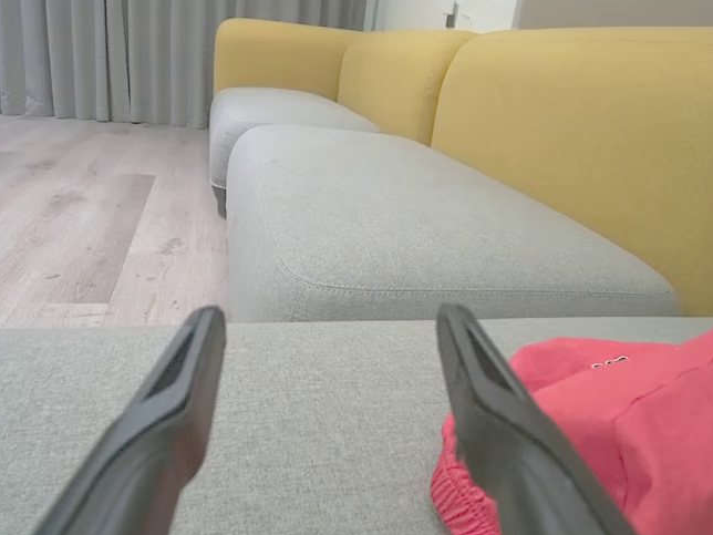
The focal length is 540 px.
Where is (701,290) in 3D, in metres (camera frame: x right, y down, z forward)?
(0.468, 0.032, 0.754)

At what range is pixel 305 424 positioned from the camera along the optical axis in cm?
28.6

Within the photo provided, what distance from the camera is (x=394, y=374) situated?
13.70 inches

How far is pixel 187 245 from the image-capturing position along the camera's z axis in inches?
59.75

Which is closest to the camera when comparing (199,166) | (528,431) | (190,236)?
(528,431)

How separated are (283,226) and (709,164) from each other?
1.912 ft

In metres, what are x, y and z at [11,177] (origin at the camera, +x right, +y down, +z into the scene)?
(-1.283, -0.335, 1.934)

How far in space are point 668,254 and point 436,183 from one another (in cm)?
36.8

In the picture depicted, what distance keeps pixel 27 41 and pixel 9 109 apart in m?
0.413

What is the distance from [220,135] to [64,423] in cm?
160.4

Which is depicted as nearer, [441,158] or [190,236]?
[441,158]

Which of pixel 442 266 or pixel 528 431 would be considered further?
pixel 442 266

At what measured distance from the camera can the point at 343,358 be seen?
36.5 centimetres

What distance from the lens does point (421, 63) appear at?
68.17 inches

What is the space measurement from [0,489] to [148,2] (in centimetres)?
351.8

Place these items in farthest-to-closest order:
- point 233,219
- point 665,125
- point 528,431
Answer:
1. point 233,219
2. point 665,125
3. point 528,431

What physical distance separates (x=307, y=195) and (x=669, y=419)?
0.675 metres

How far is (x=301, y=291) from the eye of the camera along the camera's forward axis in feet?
1.952

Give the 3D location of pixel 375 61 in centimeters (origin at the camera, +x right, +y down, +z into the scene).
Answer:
(7.4, -81.7, 216.7)

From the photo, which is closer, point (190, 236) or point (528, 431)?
point (528, 431)

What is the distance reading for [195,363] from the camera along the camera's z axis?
83mm

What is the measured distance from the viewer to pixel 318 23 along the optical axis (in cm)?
342.6

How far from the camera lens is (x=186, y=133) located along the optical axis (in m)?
3.181
